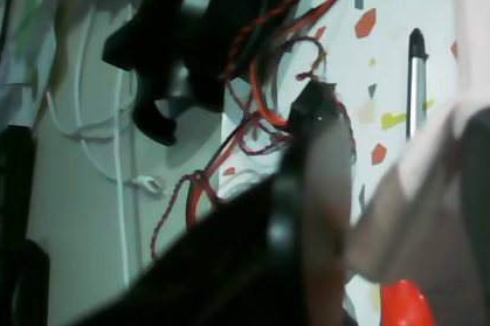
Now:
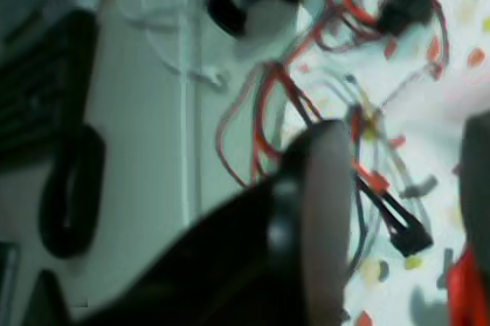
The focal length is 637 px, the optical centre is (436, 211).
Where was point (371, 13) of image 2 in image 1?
[285, 118]
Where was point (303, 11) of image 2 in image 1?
[226, 118]
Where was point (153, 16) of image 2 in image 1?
[87, 129]
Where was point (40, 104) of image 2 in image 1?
out of view
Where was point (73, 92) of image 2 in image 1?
[13, 209]
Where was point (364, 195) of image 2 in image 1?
hidden
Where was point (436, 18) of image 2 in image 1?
[342, 117]
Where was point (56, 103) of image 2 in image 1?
out of view
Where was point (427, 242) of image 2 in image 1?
out of view
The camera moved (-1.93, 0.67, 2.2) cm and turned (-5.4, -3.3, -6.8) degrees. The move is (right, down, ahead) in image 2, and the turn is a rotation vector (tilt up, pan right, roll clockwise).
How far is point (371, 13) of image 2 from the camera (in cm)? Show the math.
In image 1: (285, 118)
Lens distortion: small
With the camera's turn undone = (285, 118) rotated by (5.4, 3.3, 6.8) degrees = (336, 42)
Parallax in x = 336 - 371 = -35 px
Pixels from centre = 336 - 436 = -100 px
Depth = (focal length * move right - pixels from centre * move ahead) / parallax = (637 * (-1.93) - (-100) * 2.2) / (-35) = (-1229.41 - (-220)) / (-35) = -1009.41 / (-35) = 28.8 cm
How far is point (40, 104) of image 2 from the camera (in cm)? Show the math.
In image 1: out of view, so can't triangulate
Depth ~ 60.2 cm
